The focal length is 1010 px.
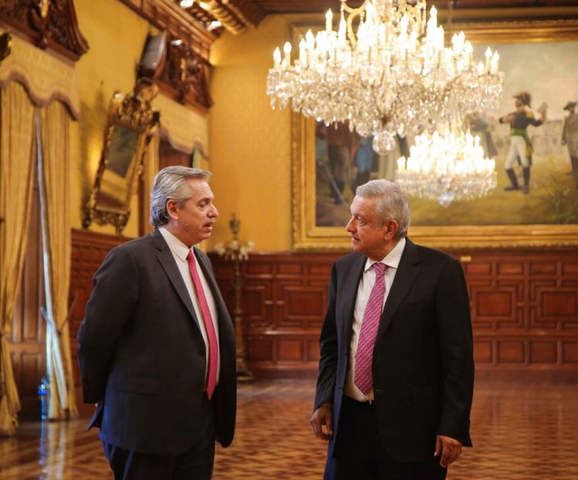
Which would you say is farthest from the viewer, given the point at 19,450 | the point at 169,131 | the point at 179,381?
the point at 169,131

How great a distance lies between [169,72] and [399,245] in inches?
392

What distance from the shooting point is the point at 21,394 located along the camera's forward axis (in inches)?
400

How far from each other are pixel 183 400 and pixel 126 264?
50cm

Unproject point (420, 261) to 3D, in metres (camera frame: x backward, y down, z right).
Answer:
(-3.63, 0.08, 0.47)

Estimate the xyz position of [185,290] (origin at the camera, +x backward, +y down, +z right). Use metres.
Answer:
(-3.50, 0.17, -0.36)

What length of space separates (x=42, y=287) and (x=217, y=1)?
5.33m

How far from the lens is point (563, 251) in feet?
48.4

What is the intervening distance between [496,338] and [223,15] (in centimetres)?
611

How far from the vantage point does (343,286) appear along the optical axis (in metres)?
3.74

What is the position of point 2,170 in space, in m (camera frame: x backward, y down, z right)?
(-8.81, -0.61, -2.49)

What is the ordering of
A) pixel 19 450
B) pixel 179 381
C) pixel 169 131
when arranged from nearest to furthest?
1. pixel 179 381
2. pixel 19 450
3. pixel 169 131

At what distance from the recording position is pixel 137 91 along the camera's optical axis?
1180 cm

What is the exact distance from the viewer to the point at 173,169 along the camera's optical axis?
3.54m

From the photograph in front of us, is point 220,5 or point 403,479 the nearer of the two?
point 403,479

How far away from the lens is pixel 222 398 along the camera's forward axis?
3576mm

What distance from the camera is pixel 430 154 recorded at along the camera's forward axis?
13.2 meters

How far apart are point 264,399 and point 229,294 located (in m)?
3.21

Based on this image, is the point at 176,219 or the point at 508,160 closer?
the point at 176,219

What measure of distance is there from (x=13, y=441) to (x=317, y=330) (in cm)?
711

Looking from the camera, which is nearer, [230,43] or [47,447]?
[47,447]

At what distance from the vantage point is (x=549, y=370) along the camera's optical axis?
14.8 meters

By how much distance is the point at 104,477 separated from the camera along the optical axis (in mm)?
6738
